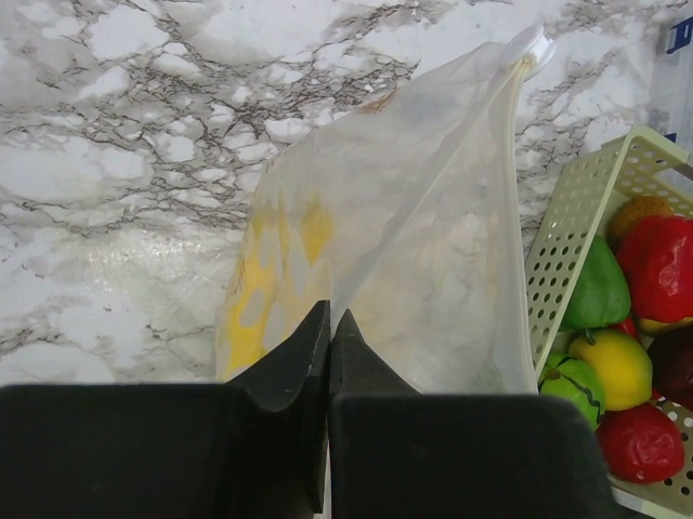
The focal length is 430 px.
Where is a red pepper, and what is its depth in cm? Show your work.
Position in the image: (655, 253)
Edge pixels: (655, 215), (655, 320)
Size in pixels = 320 - 215 = 105 px
Actual size ~ 9.2 cm
Distance = focal length * actual size / size in pixels = 430 * 9.2 / 105 = 37.7 cm
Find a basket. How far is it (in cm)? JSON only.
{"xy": [596, 184], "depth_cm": 35.9}
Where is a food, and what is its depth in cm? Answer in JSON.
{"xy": [641, 442], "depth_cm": 37.4}
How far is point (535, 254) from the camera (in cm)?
40.3
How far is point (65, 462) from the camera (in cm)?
2.9
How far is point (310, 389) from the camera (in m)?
0.077
